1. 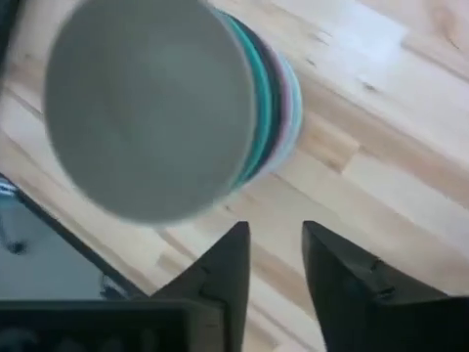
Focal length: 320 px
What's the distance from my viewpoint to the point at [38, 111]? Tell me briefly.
The camera is 523 millimetres from the point at [38, 111].
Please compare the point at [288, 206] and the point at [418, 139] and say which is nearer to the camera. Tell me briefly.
Should be the point at [418, 139].
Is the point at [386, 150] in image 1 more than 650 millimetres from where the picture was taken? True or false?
false
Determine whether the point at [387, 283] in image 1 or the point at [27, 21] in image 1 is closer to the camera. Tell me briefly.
The point at [387, 283] in image 1, I think.
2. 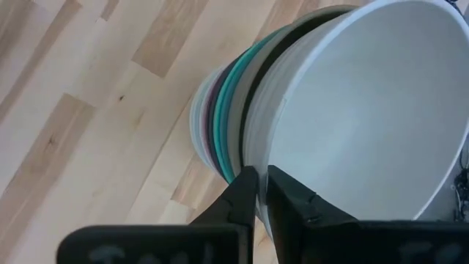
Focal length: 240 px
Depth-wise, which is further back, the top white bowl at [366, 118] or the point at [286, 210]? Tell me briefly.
It's the top white bowl at [366, 118].
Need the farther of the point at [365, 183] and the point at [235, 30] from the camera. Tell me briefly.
The point at [235, 30].
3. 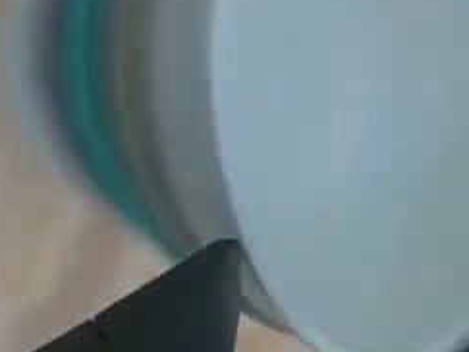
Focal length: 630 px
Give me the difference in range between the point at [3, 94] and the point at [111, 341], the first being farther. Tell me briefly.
Depth difference is 259 millimetres.
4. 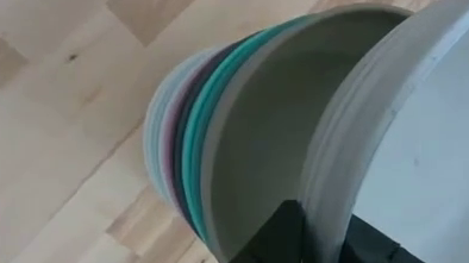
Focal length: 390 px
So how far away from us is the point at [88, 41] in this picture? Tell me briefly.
Estimated at 329 millimetres.
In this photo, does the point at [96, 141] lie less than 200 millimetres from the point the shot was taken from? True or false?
false
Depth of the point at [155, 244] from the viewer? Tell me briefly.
378 millimetres from the camera.
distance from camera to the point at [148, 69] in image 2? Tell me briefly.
Roughly 311 millimetres.
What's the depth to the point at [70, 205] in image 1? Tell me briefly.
Around 525 millimetres.
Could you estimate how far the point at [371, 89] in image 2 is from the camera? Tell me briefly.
Approximately 173 millimetres.
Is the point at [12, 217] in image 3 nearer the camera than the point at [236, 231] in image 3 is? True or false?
false
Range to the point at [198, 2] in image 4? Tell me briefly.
Around 363 millimetres.
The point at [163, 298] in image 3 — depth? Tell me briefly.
About 83 millimetres from the camera.
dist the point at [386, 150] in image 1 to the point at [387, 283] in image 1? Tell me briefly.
About 336 millimetres.
